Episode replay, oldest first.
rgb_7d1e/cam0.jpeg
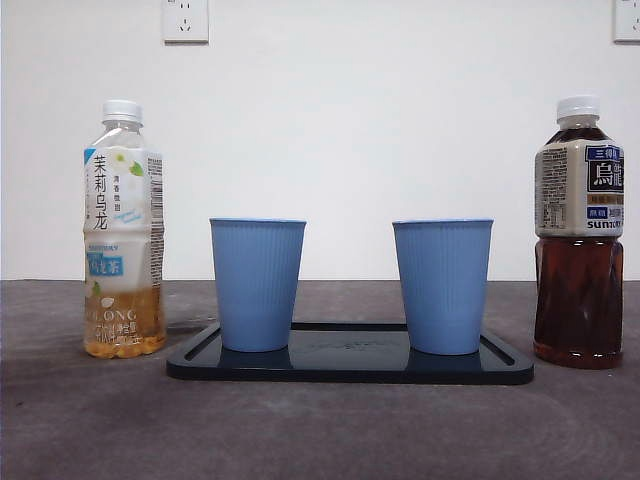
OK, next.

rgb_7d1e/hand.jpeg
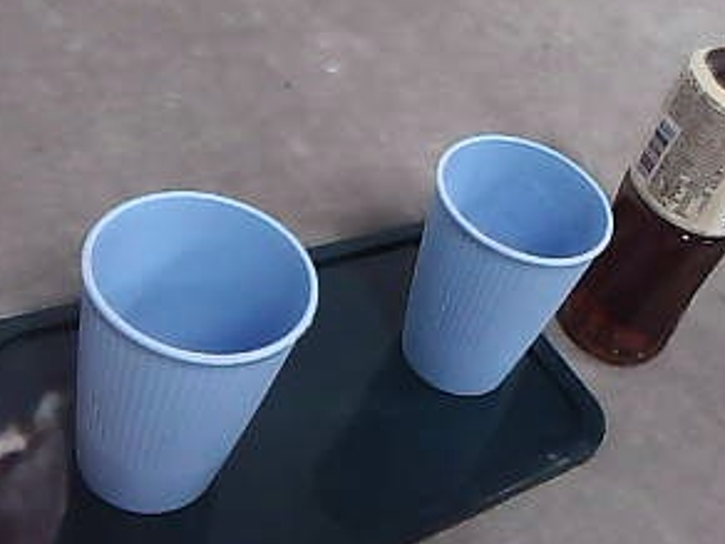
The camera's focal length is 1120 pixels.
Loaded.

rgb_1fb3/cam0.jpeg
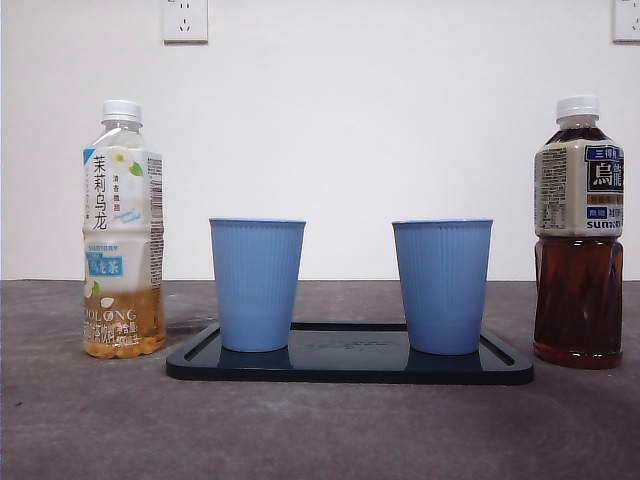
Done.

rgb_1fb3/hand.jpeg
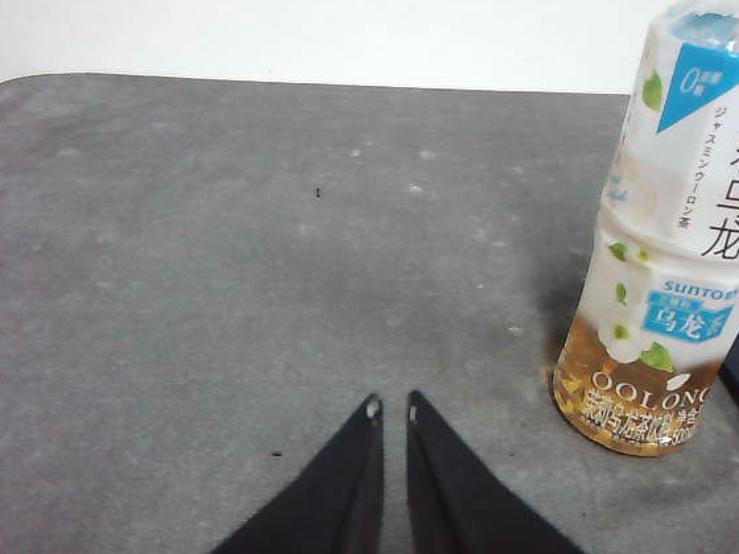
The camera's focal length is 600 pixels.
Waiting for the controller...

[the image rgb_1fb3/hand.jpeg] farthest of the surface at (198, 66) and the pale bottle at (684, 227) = the surface at (198, 66)
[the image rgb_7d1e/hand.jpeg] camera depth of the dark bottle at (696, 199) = 53.3 centimeters
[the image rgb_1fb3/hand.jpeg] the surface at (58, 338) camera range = 31.7 centimeters
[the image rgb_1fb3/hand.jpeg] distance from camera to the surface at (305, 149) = 53.0 centimeters
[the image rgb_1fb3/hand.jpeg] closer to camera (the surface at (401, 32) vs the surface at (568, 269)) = the surface at (568, 269)
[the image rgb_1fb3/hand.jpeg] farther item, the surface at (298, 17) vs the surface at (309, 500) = the surface at (298, 17)
